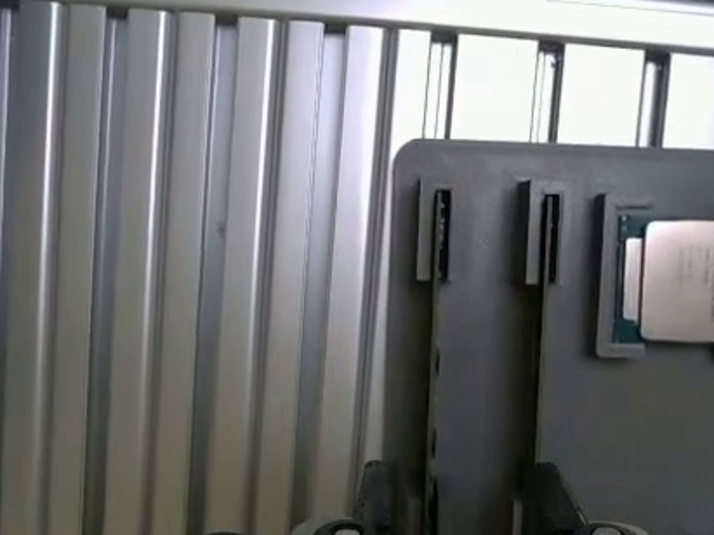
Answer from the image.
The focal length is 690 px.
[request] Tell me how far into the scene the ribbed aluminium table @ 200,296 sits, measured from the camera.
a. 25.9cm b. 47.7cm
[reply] a
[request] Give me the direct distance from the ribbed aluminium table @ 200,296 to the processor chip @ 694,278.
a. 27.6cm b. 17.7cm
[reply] b
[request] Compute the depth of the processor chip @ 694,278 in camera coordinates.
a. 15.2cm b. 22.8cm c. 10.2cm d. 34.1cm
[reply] b
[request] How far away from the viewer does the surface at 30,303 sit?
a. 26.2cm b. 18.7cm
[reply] a
